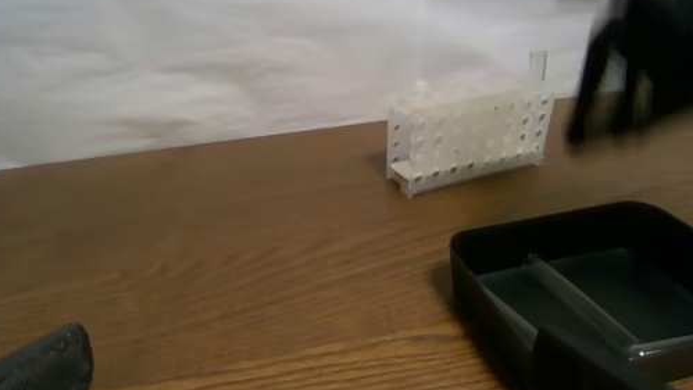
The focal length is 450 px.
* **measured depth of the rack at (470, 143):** 49.6cm
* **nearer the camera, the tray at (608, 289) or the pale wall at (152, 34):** the tray
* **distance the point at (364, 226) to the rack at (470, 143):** 15.3cm
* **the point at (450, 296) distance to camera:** 36.2cm
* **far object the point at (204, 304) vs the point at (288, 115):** the point at (288, 115)
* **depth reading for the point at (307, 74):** 60.4cm
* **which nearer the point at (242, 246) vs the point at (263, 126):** the point at (242, 246)
